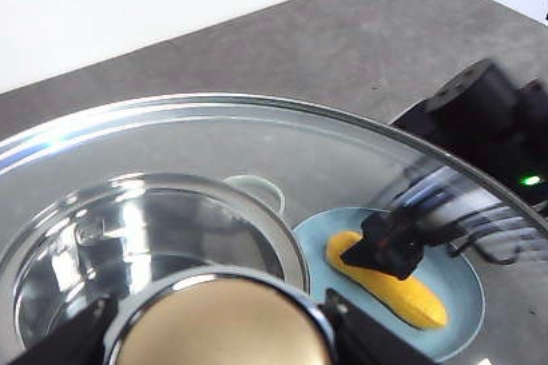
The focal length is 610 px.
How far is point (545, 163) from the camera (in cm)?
45.8
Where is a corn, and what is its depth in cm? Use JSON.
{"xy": [389, 284], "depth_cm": 59.0}
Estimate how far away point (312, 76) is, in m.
0.904
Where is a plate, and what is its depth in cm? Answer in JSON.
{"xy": [459, 302], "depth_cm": 59.3}
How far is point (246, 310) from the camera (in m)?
0.107
